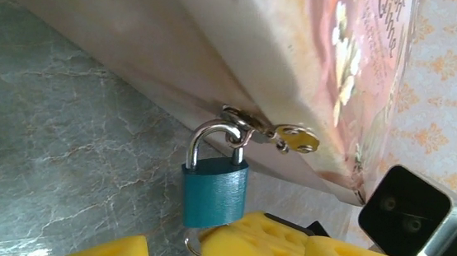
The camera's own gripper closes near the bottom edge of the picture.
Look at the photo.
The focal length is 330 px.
Input: The latch at (247, 125): how do the jaws need to move on all three axes to get there (m)?
Output: 0.01 to the right; 0.03 up; 0.03 forward
